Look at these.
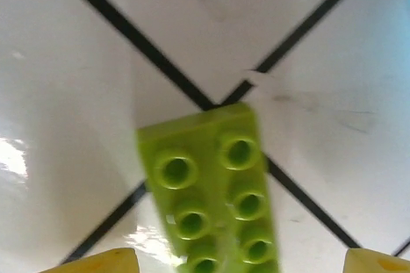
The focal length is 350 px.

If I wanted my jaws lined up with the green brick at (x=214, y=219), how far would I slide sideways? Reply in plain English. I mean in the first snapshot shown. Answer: The side offset from the fingertips to the green brick at (x=214, y=219) works out to 0.7 cm left.
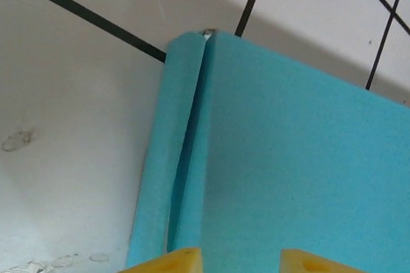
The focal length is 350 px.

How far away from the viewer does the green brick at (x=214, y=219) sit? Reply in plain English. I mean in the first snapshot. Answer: The camera's distance to the green brick at (x=214, y=219) comes out to 9.9 cm.
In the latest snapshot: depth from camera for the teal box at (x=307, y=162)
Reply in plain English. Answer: The camera is separated from the teal box at (x=307, y=162) by 14.7 cm.
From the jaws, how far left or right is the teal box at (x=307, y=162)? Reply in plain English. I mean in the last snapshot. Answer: The left-right offset of the teal box at (x=307, y=162) with respect to the end effector is 2.9 cm right.
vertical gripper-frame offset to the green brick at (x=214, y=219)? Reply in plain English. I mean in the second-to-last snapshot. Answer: The up/down move of the end effector in its own frame that lines it up with the green brick at (x=214, y=219) is 0.7 cm up.
